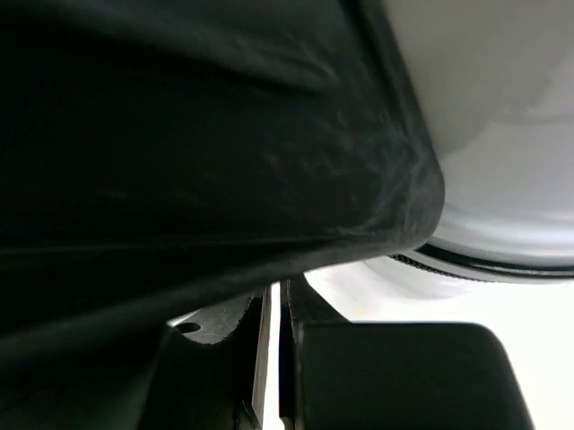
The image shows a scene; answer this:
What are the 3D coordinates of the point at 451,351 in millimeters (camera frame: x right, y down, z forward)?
(15, 12, 33)

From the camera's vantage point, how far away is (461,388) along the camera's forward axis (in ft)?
0.100

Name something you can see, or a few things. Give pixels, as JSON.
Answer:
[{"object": "white shell", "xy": [502, 179]}]

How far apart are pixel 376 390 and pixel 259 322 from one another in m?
0.055

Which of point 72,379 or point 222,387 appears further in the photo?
point 222,387

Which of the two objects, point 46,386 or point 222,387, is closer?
point 46,386

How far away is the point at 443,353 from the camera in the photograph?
0.107 ft

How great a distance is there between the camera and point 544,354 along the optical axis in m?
0.183

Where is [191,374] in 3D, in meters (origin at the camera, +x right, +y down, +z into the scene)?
(-0.011, 0.018, 0.040)

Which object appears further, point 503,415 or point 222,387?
point 222,387

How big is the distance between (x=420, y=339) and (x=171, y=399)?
2.4 centimetres

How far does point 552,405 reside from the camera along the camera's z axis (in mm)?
175

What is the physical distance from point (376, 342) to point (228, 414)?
0.037 m

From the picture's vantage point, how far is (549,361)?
181 millimetres

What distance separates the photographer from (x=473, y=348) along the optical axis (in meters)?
0.033

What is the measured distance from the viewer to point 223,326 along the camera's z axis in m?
0.078

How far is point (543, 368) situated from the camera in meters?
0.181
